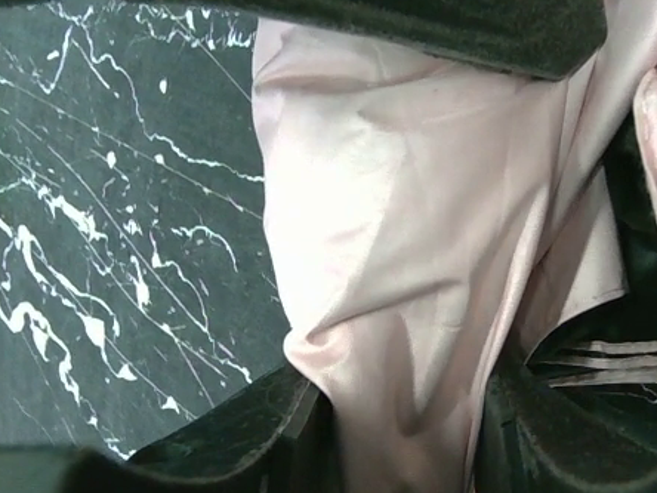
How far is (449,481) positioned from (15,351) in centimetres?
32.3

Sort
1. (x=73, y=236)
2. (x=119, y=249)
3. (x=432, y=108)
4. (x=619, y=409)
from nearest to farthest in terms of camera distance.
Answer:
(x=432, y=108)
(x=619, y=409)
(x=119, y=249)
(x=73, y=236)

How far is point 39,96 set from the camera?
320 mm

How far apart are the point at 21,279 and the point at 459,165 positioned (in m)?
0.314

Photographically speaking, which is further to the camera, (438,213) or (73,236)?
(73,236)

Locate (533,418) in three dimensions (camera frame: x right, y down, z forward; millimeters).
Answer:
(29, 24, 87)

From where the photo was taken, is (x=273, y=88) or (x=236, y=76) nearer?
(x=273, y=88)

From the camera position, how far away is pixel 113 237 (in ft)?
0.934

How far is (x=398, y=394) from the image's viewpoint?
110 millimetres

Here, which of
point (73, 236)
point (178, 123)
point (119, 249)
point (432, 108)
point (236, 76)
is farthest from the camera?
point (73, 236)

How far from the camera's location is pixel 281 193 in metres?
0.113

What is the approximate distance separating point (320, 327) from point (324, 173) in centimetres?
2.5

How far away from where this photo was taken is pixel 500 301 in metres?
0.111

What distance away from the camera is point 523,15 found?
0.087 m

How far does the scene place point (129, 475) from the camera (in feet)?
0.141

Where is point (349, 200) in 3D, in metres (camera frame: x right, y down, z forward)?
(0.004, -0.007, 0.104)

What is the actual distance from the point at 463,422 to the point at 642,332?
0.045 meters

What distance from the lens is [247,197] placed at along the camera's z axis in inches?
8.59

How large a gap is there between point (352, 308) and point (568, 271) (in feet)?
0.151

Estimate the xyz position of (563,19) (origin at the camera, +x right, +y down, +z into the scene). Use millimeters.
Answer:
(35, -34, 91)

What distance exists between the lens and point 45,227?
331 millimetres

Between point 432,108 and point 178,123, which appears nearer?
point 432,108

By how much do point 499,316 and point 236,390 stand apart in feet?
0.472
